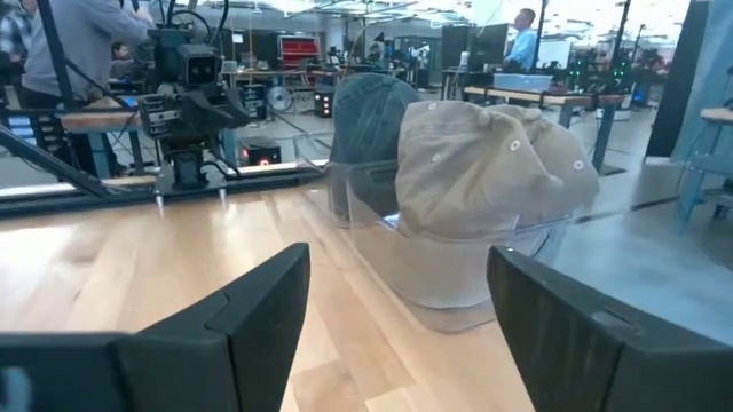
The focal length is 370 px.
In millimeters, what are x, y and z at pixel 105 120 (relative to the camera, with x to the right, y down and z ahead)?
(-1262, -411, 1799)

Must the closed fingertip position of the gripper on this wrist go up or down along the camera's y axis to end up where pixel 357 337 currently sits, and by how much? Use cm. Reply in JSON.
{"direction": "down", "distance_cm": 10.7}

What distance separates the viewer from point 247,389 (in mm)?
65

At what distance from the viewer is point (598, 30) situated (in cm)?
405.8

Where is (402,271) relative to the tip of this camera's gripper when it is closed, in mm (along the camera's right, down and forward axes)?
(30, 53, 292)

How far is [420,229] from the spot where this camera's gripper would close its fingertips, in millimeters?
244

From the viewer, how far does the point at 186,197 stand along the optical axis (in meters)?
0.683

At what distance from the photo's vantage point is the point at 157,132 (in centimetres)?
51.0

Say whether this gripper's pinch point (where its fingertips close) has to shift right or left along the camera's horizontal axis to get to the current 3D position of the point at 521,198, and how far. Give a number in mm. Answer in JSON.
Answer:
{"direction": "right", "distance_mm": 116}

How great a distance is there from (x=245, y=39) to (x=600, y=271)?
4553mm

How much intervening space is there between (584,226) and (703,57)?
2.810 meters

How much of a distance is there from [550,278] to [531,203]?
0.245m

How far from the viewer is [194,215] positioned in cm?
62.0

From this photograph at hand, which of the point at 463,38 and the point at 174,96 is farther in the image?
the point at 463,38

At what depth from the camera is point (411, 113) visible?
405 millimetres

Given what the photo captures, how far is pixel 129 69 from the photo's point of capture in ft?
7.088

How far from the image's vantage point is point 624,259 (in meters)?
2.215

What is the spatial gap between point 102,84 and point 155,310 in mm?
2160

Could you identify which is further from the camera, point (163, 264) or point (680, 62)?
point (680, 62)

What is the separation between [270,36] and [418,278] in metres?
4.986

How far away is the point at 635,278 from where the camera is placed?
201.7 cm

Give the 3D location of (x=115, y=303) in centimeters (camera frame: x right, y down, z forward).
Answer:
(-26.6, 10.5, 39.4)

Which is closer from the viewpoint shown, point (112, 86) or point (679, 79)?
point (112, 86)

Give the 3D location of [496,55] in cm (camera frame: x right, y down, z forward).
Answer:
(139.4, -158.7, 393.1)

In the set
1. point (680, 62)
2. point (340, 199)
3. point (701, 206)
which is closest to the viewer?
point (340, 199)

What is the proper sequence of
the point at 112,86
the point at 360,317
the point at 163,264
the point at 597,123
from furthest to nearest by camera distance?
the point at 597,123, the point at 112,86, the point at 163,264, the point at 360,317

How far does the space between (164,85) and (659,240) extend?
2.963 meters
